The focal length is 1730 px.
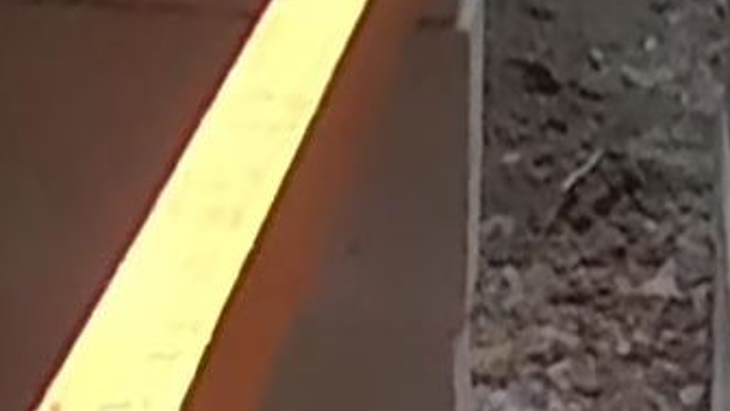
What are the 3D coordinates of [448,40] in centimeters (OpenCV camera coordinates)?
(4.0, -7.9, 83.7)

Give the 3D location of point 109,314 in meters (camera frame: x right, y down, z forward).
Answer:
(-0.069, 0.029, 0.471)

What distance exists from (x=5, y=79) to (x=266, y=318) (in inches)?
17.97

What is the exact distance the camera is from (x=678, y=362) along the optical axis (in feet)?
5.764

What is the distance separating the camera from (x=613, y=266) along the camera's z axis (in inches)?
73.08

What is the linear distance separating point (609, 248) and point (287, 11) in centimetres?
126.9

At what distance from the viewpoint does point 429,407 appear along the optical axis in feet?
3.416

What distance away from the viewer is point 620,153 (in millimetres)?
1996

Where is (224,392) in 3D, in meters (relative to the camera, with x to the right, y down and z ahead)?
(-0.039, 0.052, 0.484)

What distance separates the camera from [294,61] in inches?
24.16

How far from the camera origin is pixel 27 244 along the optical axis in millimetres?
1159

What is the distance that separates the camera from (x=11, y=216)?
1.121 metres

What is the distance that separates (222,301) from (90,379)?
5.1 centimetres

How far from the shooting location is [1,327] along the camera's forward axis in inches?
48.49

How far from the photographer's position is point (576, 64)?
216.7 centimetres
